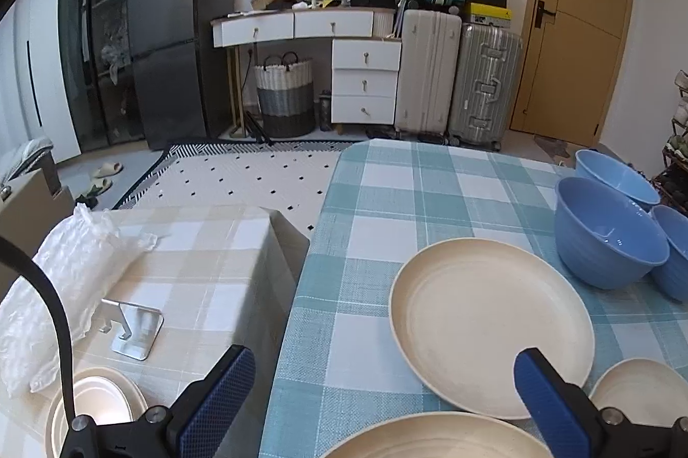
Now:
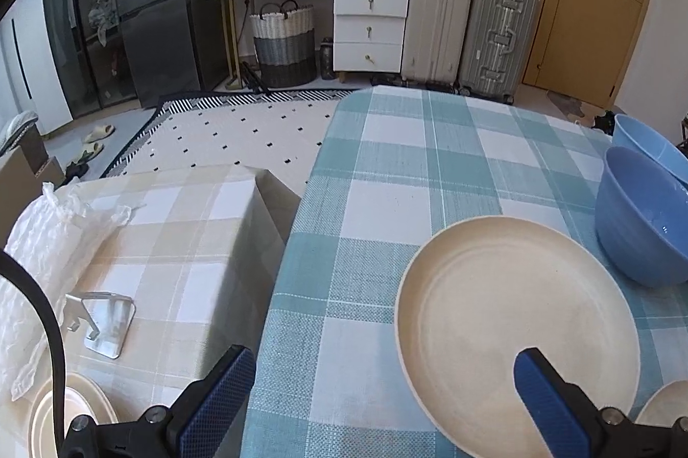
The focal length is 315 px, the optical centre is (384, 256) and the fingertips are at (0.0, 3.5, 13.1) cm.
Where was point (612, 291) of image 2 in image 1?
[569, 294]
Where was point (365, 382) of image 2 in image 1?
[368, 358]
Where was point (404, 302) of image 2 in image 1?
[395, 301]
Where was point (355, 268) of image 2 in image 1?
[358, 279]
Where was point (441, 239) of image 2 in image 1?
[424, 255]
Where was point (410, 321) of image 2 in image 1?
[401, 314]
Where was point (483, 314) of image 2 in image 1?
[461, 310]
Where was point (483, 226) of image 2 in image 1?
[459, 245]
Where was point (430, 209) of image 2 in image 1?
[417, 236]
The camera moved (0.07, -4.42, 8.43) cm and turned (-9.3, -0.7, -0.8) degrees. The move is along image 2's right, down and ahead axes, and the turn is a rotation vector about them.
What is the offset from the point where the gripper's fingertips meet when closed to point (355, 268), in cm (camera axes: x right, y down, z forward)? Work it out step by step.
In image 1: (358, 279)
Lens distortion: small
Corrected for the turn = (358, 279) rotated by (9.3, 0.7, 0.8) degrees = (362, 227)
Shift in y = 227 - 268 = -41 px
Pixels from centre = 227 - 256 = -29 px
Depth = (focal length × move down - pixels from centre × move ahead) / shift = (315 × (-4.42) - (-29) × 8.43) / (-41) = (-1392.3 - (-244.47)) / (-41) = -1147.83 / (-41) = 28.0 cm
Right of the camera = (x - centre x) × depth / focal length = (355 - 384) × 28.0 / 315 = -2.6 cm
Down from the camera = (y - centre y) × depth / focal length = (268 - 256) × 28.0 / 315 = 1.1 cm
Offset = (right, down, depth) - fingertips = (-2.6, 1.1, 28.0) - (0.0, 3.5, 13.1) = (-2.6, -2.4, 14.9) cm
Would closing now pinch that exact spot? no
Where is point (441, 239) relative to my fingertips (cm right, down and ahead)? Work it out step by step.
In image 1: (424, 255)
Lens distortion: small
Corrected for the turn = (424, 255) rotated by (9.3, 0.7, 0.8) degrees = (429, 204)
Shift in y = 204 - 239 = -35 px
Pixels from centre = 204 - 256 = -52 px
Depth = (focal length × move down - pixels from centre × move ahead) / shift = (315 × (-4.42) - (-52) × 8.43) / (-35) = (-1392.3 - (-438.36)) / (-35) = -953.94 / (-35) = 27.3 cm
Right of the camera = (x - centre x) × depth / focal length = (441 - 384) × 27.3 / 315 = 4.9 cm
Down from the camera = (y - centre y) × depth / focal length = (239 - 256) × 27.3 / 315 = -1.5 cm
Offset = (right, down, depth) - fingertips = (4.9, -1.5, 27.3) - (0.0, 3.5, 13.1) = (4.9, -5.0, 14.2) cm
Would closing now pinch that exact spot? no
